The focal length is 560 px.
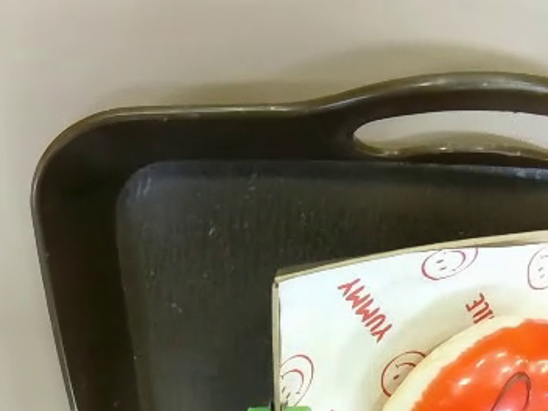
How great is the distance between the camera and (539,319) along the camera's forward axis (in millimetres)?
157

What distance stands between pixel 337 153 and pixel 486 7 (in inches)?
2.71

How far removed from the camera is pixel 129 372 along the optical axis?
21.1 cm

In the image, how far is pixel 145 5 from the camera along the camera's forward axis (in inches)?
6.93

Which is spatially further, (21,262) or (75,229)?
(21,262)

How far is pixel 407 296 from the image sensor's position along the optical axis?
5.87 inches

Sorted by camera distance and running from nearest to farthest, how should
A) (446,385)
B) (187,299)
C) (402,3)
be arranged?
(446,385), (402,3), (187,299)

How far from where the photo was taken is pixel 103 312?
0.647 feet

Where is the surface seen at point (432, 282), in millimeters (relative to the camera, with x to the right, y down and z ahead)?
(43, 21, 149)

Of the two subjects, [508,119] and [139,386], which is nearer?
[508,119]

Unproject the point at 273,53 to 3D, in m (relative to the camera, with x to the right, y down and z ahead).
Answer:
(0.000, -0.049, 0.177)

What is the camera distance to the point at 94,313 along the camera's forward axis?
19.4cm

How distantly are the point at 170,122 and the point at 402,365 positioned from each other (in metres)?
0.097

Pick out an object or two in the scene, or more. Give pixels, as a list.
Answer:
- paper-lined cardboard box [323, 309]

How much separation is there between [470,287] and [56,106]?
0.150 metres

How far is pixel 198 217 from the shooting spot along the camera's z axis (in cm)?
19.2

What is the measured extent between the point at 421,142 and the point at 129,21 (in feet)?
0.339

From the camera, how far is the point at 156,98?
0.185 m
